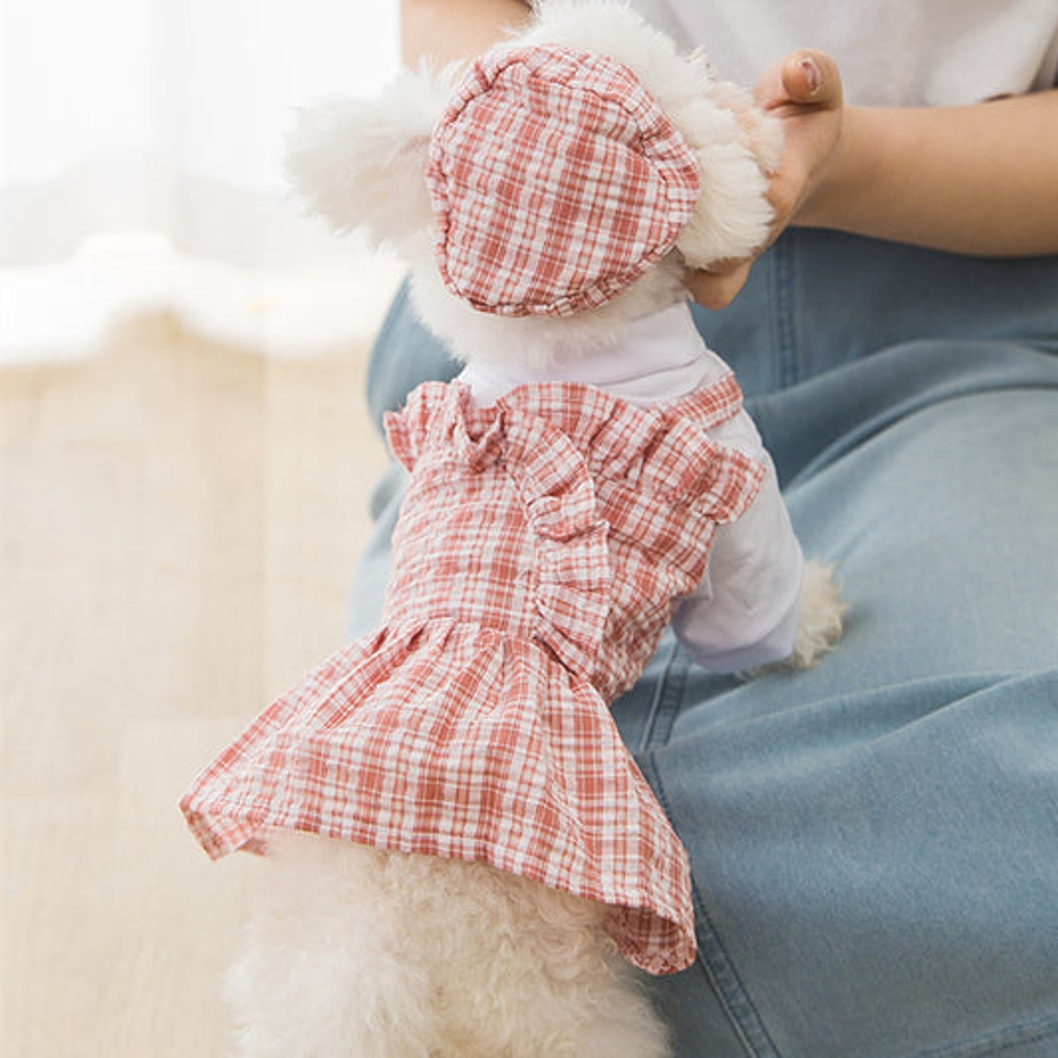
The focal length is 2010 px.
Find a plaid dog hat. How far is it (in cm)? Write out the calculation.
Position in the image: (554, 183)
Edge pixels: (481, 310), (620, 64)
Size in pixels = sqrt((620 - 481)^2 + (310 - 64)^2) = 283 px
Physical size: about 11.5 cm
Distance = focal length * physical size / size in pixels = 2010 * 11.5 / 283 = 81.7 cm
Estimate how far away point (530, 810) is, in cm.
75.7
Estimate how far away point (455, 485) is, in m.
0.86
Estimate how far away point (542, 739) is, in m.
0.77
